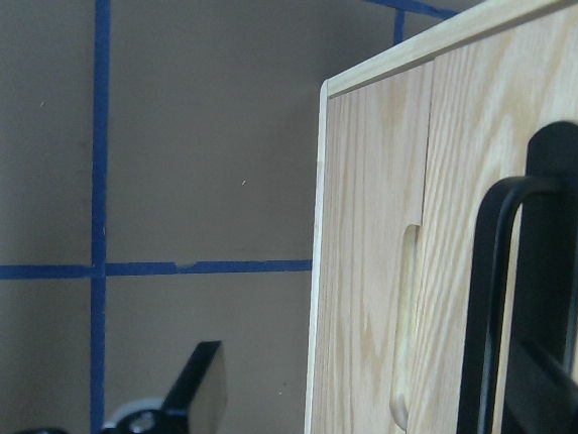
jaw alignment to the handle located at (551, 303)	Right: 6.7 centimeters, then up: 1.4 centimeters.
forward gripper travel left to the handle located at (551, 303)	1.5 centimeters.
